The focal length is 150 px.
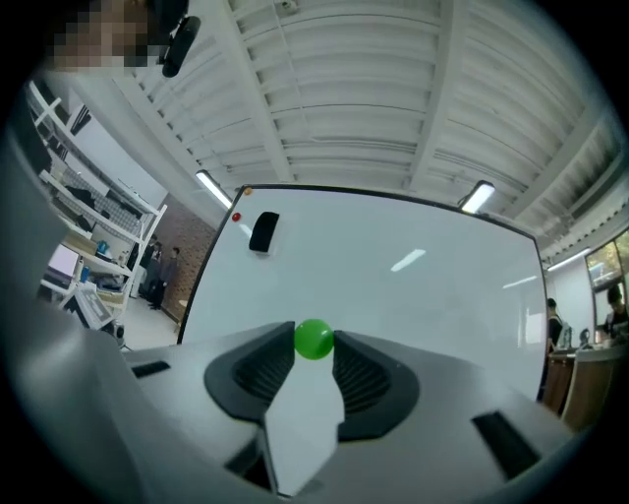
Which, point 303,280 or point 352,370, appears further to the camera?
point 303,280

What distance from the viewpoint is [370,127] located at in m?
1.14

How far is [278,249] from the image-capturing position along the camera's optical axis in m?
0.37

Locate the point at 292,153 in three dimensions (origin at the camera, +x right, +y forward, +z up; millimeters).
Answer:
(-263, 1624, 1184)

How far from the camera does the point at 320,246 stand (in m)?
0.35

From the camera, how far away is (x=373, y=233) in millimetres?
350

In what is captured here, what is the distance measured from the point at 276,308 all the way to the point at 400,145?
178.1 centimetres

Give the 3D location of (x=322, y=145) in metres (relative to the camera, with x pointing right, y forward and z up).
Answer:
(0.099, 1.452, 1.162)

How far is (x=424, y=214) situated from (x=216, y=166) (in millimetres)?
2748

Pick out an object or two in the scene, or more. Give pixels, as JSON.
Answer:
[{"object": "white ribbed ceiling", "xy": [373, 88]}]

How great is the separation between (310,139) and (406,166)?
1128 millimetres

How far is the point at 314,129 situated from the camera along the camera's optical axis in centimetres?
129.8

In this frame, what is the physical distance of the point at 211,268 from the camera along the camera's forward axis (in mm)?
376

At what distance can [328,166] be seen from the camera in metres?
1.71

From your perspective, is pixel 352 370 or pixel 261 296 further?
pixel 261 296

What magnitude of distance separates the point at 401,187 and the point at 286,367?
2.15 m

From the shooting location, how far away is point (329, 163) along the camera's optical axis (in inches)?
65.62

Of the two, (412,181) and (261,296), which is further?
(412,181)
